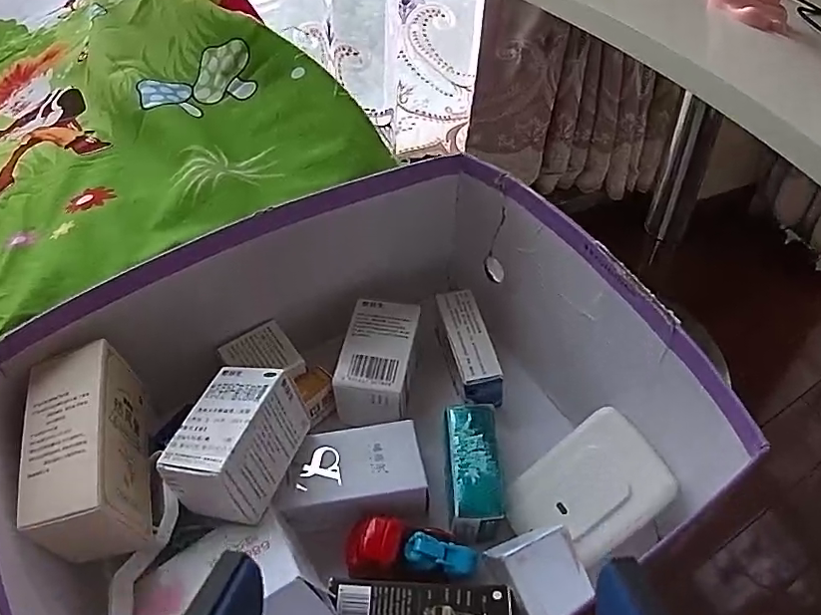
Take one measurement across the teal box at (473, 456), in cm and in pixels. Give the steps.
Real span: about 7.5 cm
Edge pixels: (471, 403), (478, 541)
Span in the image = sqrt((478 - 471)^2 + (541 - 403)^2) = 138 px
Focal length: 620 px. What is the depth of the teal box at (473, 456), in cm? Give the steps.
Distance from the camera = focal length * real span / span in the image = 620 * 7.5 / 138 = 33.7 cm
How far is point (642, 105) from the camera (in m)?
1.014
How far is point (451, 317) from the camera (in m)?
0.371
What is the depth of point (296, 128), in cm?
35.6
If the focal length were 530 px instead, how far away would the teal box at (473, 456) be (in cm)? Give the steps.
Distance from the camera = focal length * real span / span in the image = 530 * 7.5 / 138 = 28.8 cm
